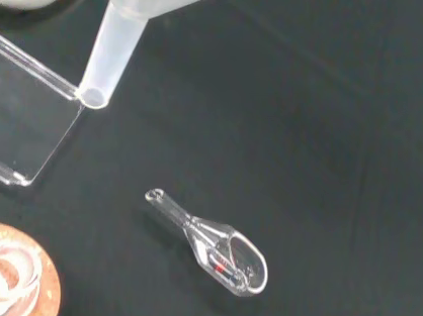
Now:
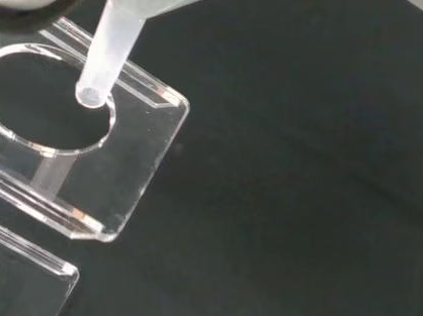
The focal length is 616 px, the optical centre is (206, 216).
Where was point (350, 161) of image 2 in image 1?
[311, 54]
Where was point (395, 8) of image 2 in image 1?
out of view
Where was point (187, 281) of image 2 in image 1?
[175, 121]
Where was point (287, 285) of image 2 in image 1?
[256, 139]
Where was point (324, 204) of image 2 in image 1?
[288, 84]
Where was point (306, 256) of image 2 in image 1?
[272, 120]
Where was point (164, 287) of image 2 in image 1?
[156, 122]
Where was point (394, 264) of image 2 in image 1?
[343, 138]
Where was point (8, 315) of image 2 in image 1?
[32, 120]
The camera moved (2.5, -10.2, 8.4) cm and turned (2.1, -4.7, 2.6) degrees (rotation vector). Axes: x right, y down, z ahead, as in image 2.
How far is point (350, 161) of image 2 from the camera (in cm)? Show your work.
Match in image 1: (311, 54)
Lens distortion: small
With the camera's turn undone = (311, 54) rotated by (-2.1, 4.7, -2.6) degrees = (356, 70)
Disparity in y = 70 − 161 = -91 px
Pixels from centre = 70 − 216 = -146 px
Depth = (focal length × move down − pixels from centre × move ahead) / disparity = (616 × (-10.2) − (-146) × 8.4) / (-91) = (-6283.2 − (-1226.4)) / (-91) = -5056.8 / (-91) = 55.6 cm
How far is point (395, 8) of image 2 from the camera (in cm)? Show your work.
Match in image 1: out of view, so can't triangulate
Estimated depth ≈ 74.6 cm
